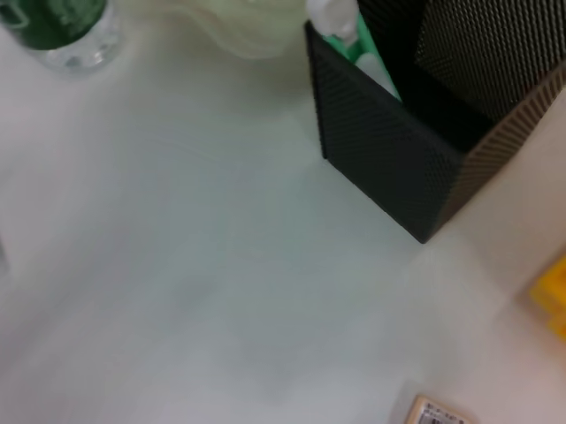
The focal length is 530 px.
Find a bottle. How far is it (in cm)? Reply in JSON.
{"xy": [72, 34], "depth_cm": 29.2}
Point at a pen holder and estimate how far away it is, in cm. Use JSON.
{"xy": [421, 154], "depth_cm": 18.7}
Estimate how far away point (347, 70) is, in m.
0.182
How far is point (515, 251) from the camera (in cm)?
25.7
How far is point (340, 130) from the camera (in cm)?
23.1
